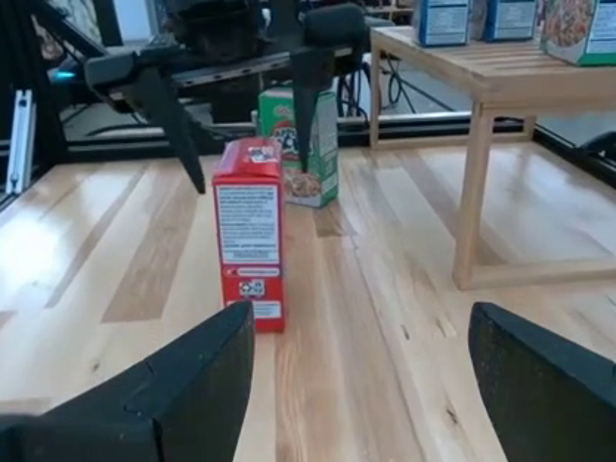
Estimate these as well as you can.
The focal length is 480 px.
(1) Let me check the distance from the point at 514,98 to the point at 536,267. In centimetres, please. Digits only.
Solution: 15.9
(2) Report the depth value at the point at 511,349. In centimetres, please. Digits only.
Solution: 8.3
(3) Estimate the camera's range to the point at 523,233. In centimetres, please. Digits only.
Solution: 47.6
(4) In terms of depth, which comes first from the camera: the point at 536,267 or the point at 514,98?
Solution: point at 514,98
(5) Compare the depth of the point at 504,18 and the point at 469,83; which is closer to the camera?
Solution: point at 469,83
